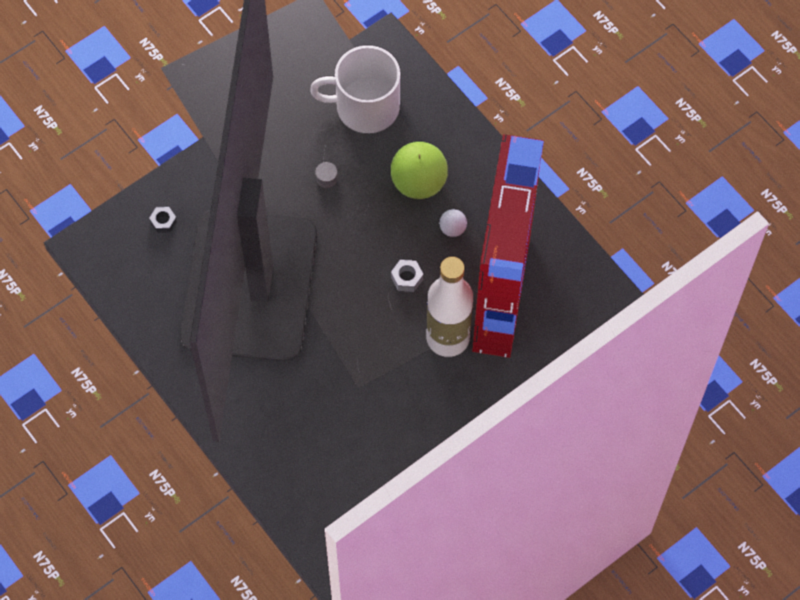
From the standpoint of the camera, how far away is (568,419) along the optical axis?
2.554m

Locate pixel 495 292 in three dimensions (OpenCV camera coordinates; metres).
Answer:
(0.123, -0.010, 2.665)

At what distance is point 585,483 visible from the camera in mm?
2911

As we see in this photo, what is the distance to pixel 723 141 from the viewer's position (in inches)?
153.06

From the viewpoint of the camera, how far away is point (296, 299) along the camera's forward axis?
288.1 centimetres

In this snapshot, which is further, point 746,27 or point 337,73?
point 746,27

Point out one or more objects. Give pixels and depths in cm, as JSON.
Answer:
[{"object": "box", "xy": [506, 244], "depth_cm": 260.2}, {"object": "nut", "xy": [407, 267], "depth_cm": 289.9}]

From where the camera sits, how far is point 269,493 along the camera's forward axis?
277.9 cm

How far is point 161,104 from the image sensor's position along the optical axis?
12.849 feet

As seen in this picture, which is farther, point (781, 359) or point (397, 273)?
point (781, 359)

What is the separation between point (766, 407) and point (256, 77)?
1.366 m

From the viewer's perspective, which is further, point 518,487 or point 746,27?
point 746,27

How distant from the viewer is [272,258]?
2.906 m

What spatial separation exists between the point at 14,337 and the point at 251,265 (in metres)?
1.081

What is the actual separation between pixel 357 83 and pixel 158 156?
36.72 inches

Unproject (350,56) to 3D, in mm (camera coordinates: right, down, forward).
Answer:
(-71, -348, 2956)

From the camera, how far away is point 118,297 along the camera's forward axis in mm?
2893

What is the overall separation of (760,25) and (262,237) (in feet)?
5.255
